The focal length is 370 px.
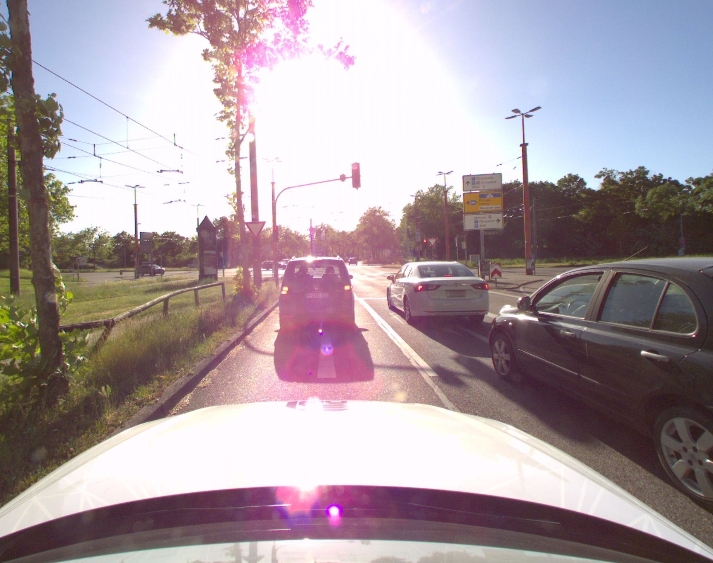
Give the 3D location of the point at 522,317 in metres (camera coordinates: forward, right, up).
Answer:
(4.65, 1.87, -0.40)

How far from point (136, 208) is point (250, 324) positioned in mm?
49422

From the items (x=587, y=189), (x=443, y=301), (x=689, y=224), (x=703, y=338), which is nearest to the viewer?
(x=703, y=338)

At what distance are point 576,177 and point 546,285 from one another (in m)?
77.5

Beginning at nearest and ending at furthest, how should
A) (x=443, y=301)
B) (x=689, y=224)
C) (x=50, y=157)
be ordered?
(x=50, y=157) < (x=443, y=301) < (x=689, y=224)

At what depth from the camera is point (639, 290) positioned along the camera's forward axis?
3478 mm

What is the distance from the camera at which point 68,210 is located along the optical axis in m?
27.3

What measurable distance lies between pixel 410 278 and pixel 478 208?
50.9 ft

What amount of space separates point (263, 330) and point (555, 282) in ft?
18.7

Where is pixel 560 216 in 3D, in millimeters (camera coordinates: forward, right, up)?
(63106, 31552, 10165)

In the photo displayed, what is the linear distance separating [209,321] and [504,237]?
68267mm

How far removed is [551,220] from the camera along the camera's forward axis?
63089 mm

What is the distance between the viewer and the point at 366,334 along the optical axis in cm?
785

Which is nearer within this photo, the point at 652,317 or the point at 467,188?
the point at 652,317

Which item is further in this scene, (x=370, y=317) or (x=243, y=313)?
(x=370, y=317)

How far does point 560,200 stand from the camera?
206 feet

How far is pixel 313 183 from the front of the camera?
17.4 meters

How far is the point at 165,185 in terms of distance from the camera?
21.1 meters

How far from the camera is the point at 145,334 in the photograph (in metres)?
5.48

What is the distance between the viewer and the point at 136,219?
156ft

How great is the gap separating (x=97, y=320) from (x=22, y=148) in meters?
2.52

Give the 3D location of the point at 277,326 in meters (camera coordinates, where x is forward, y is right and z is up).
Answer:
(8.62, -1.90, -1.04)
